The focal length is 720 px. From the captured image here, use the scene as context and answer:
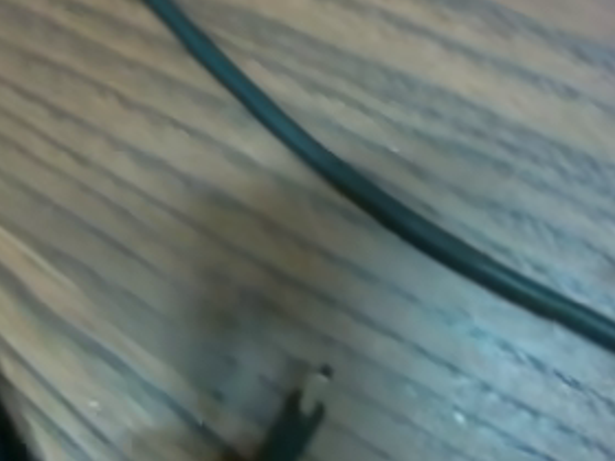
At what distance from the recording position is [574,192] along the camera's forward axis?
0.13 m

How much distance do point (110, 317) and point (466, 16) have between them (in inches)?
3.32

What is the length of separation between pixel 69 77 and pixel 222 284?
50 mm

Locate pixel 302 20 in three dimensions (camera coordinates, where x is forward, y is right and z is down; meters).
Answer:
(0.136, -0.002, -0.039)

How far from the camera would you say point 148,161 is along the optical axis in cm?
13.2

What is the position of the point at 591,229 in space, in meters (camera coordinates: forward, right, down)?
(0.130, 0.048, 0.000)

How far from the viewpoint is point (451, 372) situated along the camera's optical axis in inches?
4.97

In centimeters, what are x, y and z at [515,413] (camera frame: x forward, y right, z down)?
(12.5, 3.4, 3.1)

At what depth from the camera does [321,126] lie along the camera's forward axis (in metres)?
0.13

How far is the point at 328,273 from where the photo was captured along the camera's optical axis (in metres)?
0.13

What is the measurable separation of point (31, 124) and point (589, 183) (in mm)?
102

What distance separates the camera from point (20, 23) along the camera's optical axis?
137 mm

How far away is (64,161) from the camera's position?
132 millimetres

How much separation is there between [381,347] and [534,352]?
25 millimetres

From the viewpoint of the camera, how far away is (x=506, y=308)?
128 mm

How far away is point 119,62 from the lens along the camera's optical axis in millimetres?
135

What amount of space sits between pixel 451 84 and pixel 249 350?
0.196 ft

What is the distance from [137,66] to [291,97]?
0.03m
